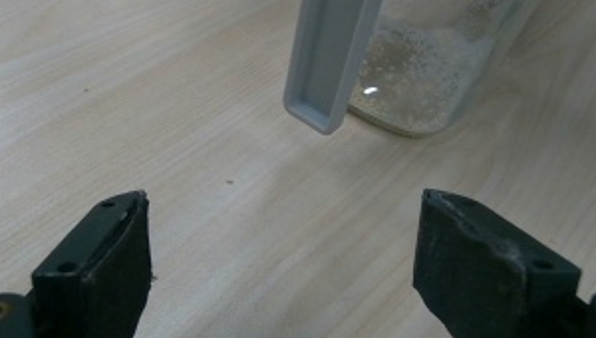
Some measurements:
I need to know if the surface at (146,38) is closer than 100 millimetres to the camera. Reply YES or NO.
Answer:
NO.
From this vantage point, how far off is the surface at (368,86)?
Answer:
About 175 millimetres.
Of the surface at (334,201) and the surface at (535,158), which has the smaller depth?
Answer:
The surface at (334,201).
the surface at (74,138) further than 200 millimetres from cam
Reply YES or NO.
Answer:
NO.
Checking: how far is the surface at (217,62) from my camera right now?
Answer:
About 205 millimetres.
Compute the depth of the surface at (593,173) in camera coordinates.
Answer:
About 188 millimetres.
